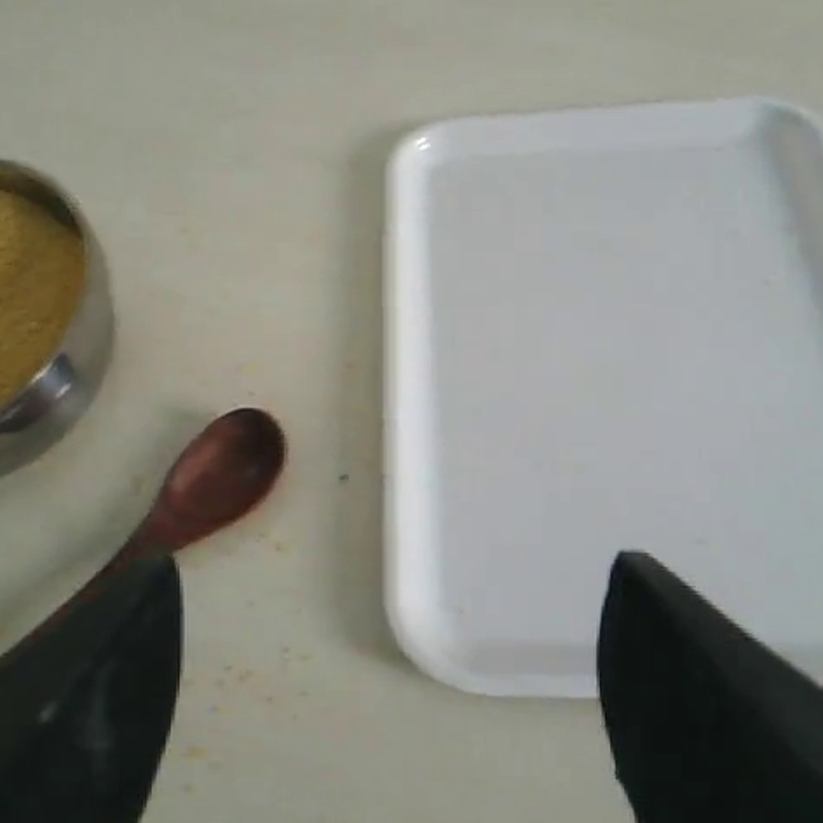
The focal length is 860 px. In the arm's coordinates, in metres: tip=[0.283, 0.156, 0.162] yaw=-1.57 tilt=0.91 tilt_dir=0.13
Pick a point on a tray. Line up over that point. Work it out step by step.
Tray: pixel (647, 349)
Going straight down, the gripper lands at: (473, 775)
Error right in the image ~ 0.075 m
Error up in the image ~ 0.155 m
Image right, in the arm's axes = (cos(yaw), sin(yaw)) = (cos(-1.57), sin(-1.57)) = (0.001, -1.000)
Image up, in the arm's axes = (-sin(yaw), cos(yaw)) = (1.000, 0.001)
Move = error right * image right + error up * image up = 0.075 * (0.001, -1.000) + 0.155 * (1.000, 0.001) = (0.155, -0.075) m
Target = tip + move = (0.283, 0.156) + (0.155, -0.075) = (0.438, 0.081) m
Distance to move = sqrt(0.155**2 + (-0.075)**2) = 0.172 m
Already lined up (within 0.02 m)? 0.172 >= 0.02, so no
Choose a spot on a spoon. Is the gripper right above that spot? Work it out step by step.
Spoon: pixel (203, 487)
Going straight down, the gripper lands at: (473, 775)
Error right in the image ~ -0.098 m
Error up in the image ~ 0.099 m
Image right, in the arm's axes = (cos(yaw), sin(yaw)) = (cos(-1.57), sin(-1.57)) = (0.001, -1.000)
Image up, in the arm's axes = (-sin(yaw), cos(yaw)) = (1.000, 0.001)
Move = error right * image right + error up * image up = -0.098 * (0.001, -1.000) + 0.099 * (1.000, 0.001) = (0.099, 0.098) m
Target = tip + move = (0.283, 0.156) + (0.099, 0.098) = (0.382, 0.254) m
Distance to move = sqrt(0.099**2 + 0.098**2) = 0.139 m
Lined up (within 0.02 m)? 0.139 >= 0.02, so no
